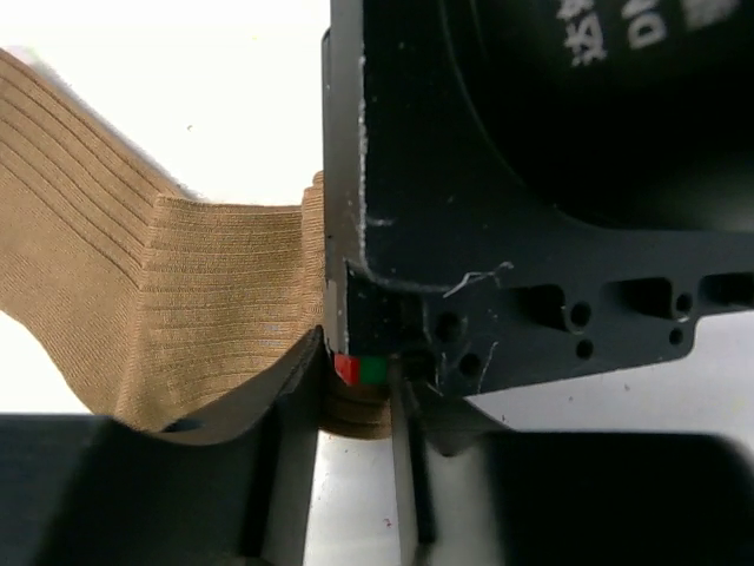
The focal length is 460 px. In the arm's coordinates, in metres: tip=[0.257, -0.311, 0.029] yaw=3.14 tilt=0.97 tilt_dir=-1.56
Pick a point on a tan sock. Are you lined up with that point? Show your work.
Tan sock: at (160, 297)
Going straight down, the gripper lands at: (360, 338)
Error right in the image ≈ -0.074 m
Error up in the image ≈ 0.015 m
Image right, in the arm's axes = (cos(yaw), sin(yaw)) = (cos(3.14), sin(3.14)) = (-1.000, 0.002)
Image up, in the arm's axes = (-sin(yaw), cos(yaw)) = (-0.002, -1.000)
Move = error right · image right + error up · image up = -0.074 · (-1.000, 0.002) + 0.015 · (-0.002, -1.000) = (0.074, -0.015) m
Target = tip + move = (0.257, -0.311) + (0.074, -0.015) = (0.331, -0.326) m
Distance to move = √(0.074² + (-0.015)²) = 0.076 m
Lined up (within 0.02 m)? 0.076 ≥ 0.02, so no
